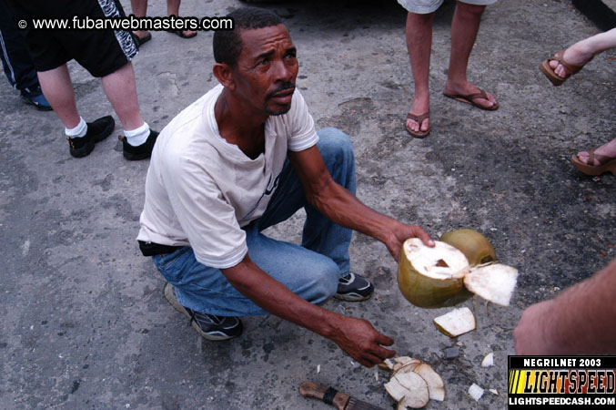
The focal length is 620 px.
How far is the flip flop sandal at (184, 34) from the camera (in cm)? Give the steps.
Edges: (167, 31), (197, 33)
True span ≈ 18.6 cm
Apparent span = √((197 - 167)² + (33 - 31)²) = 30 px
Depth = focal length × true span / apparent span = 620 × 18.6 / 30 = 384.4 cm
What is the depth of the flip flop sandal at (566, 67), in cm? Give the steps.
Edges: (554, 86), (584, 64)
True span ≈ 15.6 cm
Apparent span = √((584 - 554)² + (86 - 64)²) = 37 px
Depth = focal length × true span / apparent span = 620 × 15.6 / 37 = 261.4 cm
